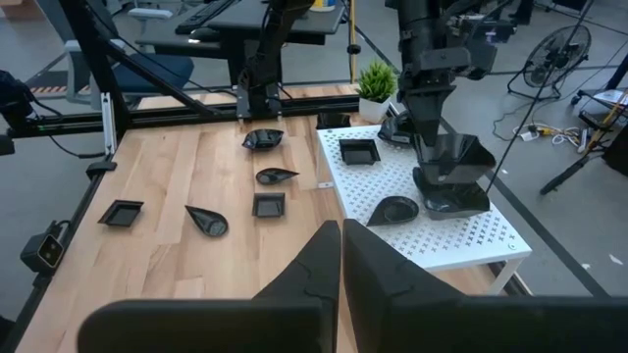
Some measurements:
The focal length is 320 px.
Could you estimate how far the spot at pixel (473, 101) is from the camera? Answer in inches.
About 114.0 in
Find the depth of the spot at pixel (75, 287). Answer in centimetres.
About 50.2 cm
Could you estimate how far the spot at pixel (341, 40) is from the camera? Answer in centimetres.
About 380.8 cm
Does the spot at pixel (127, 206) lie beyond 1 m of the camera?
Nope
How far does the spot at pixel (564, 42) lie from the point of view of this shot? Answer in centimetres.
About 270.0 cm
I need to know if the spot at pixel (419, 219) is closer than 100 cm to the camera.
Yep
